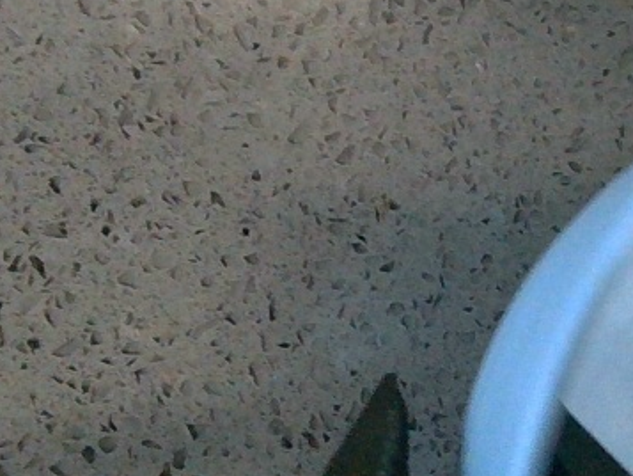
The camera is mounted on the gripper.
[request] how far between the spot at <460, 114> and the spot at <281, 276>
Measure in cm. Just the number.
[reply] 4.4
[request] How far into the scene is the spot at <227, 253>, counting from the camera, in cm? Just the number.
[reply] 11.8
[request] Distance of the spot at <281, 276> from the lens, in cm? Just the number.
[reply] 11.9
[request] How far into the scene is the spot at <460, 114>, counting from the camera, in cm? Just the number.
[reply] 12.9
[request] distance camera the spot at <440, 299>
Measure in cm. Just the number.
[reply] 12.4
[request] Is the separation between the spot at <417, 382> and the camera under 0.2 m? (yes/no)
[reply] Yes.
